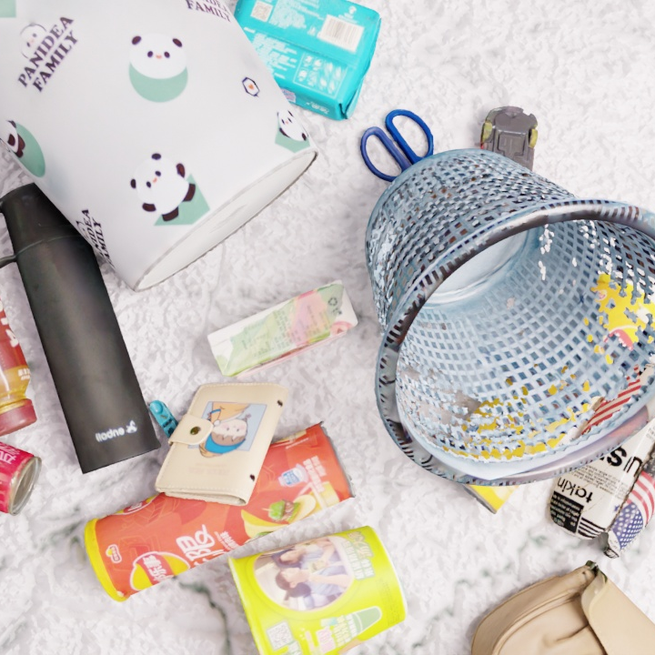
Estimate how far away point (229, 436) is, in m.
0.672
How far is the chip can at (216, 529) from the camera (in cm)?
69.1
